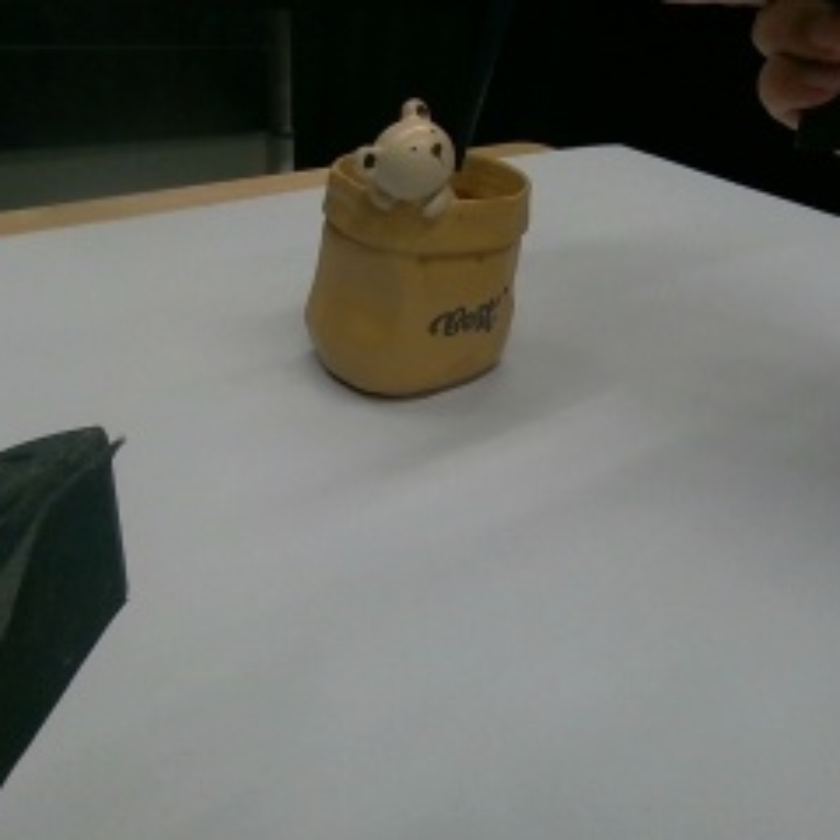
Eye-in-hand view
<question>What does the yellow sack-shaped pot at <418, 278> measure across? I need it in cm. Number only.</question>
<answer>7.3</answer>
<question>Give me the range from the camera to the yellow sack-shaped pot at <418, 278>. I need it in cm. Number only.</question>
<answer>27.0</answer>
